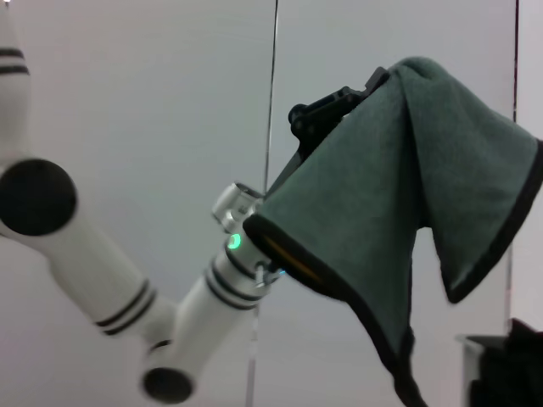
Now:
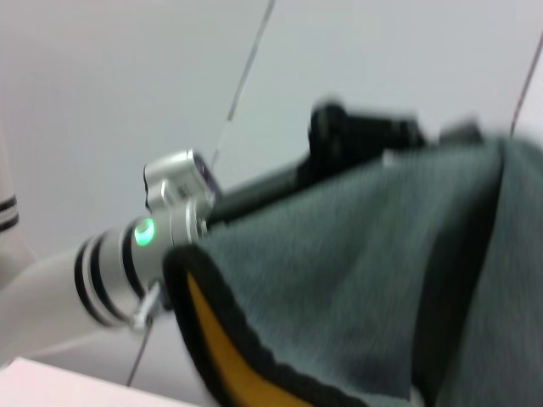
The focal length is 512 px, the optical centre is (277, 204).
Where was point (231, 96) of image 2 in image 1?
[262, 170]
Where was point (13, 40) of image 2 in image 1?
[85, 184]
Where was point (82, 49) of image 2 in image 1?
[138, 174]
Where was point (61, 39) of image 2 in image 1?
[120, 172]
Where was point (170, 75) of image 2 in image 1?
[210, 170]
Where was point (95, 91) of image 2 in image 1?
[156, 202]
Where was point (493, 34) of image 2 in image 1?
[470, 41]
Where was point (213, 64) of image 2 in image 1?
[240, 151]
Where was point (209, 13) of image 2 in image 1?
[226, 112]
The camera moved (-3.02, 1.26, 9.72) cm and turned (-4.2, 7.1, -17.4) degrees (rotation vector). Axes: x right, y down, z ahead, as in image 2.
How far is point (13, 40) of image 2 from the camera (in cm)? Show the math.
Same point in image 1: (85, 184)
Lens distortion: small
With the camera's turn undone = (85, 184) rotated by (4.2, -7.1, 17.4) degrees = (29, 74)
Parallax in y = 74 − 40 = 34 px
Pixels from centre = 74 − 204 = -130 px
Depth = (focal length × move down − pixels from centre × move ahead) / parallax = (512 × 1.26 − (-130) × 9.72) / 34 = (645.12 − (-1263.6)) / 34 = 1908.72 / 34 = 56.1 cm
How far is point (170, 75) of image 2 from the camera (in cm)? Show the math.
Same point in image 1: (210, 170)
Lens distortion: small
With the camera's turn undone = (210, 170) rotated by (4.2, -7.1, 17.4) degrees = (164, 102)
Parallax in y = 102 − 75 = 27 px
Pixels from centre = 102 − 204 = -102 px
Depth = (focal length × move down − pixels from centre × move ahead) / parallax = (512 × 1.26 − (-102) × 9.72) / 27 = (645.12 − (-991.44)) / 27 = 1636.56 / 27 = 60.6 cm
